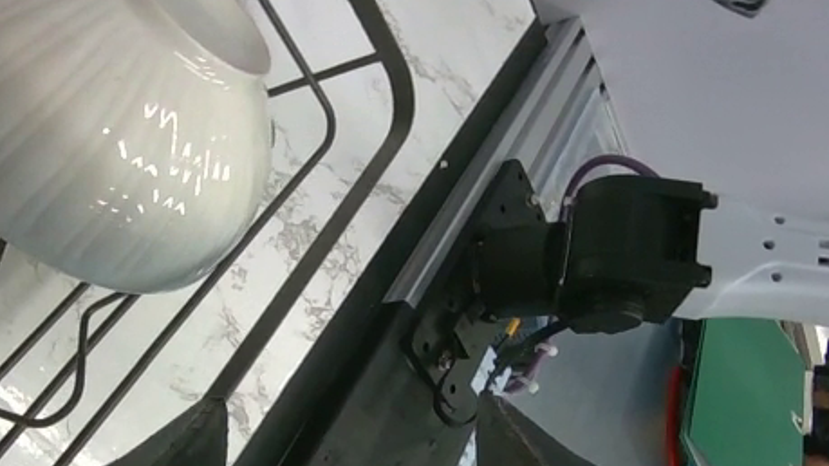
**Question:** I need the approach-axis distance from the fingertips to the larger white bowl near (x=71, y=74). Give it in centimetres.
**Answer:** I'd say 7.6 centimetres.

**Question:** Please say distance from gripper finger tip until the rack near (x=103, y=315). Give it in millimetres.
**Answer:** Around 182 millimetres to the rack near (x=103, y=315).

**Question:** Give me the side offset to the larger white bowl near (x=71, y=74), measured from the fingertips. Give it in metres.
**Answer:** Probably 0.068 metres left.

